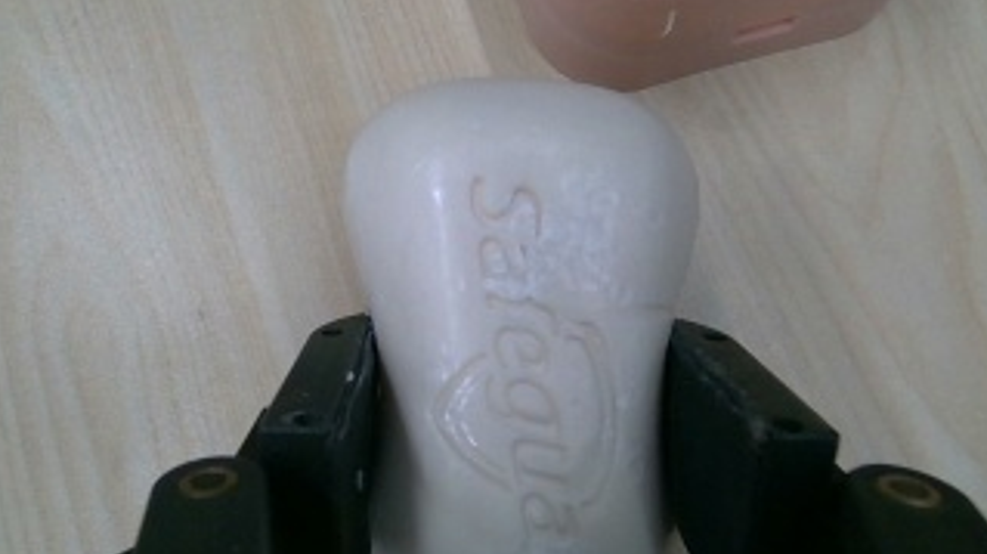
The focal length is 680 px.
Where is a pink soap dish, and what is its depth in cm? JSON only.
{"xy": [642, 13], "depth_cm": 12.3}
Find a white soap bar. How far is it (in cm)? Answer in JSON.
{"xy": [524, 205], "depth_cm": 7.8}
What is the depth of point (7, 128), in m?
0.142
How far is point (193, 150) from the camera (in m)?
0.143
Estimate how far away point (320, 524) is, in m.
0.071
